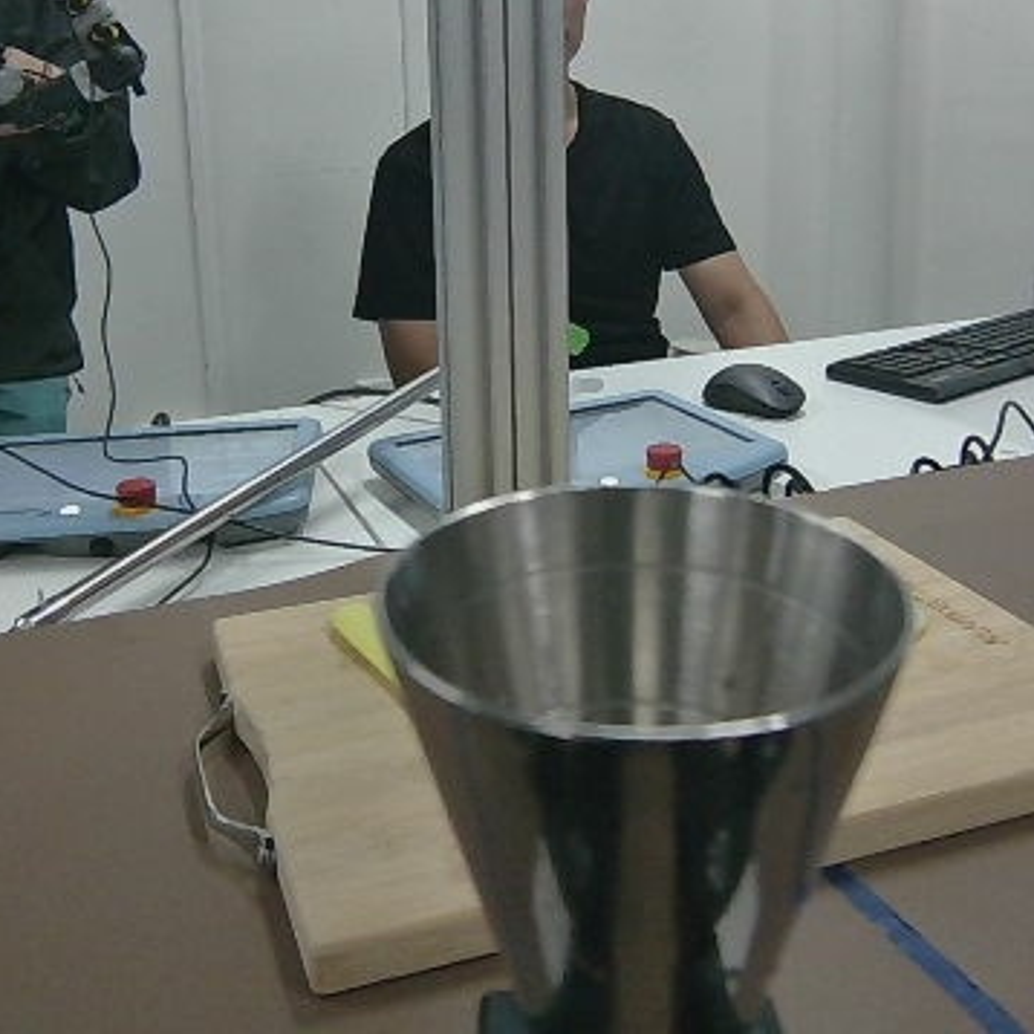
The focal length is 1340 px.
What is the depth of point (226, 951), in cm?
41.0
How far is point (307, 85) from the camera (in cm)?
254.4
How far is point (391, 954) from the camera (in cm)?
39.2
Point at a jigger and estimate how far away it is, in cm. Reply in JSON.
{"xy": [648, 674], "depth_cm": 15.1}
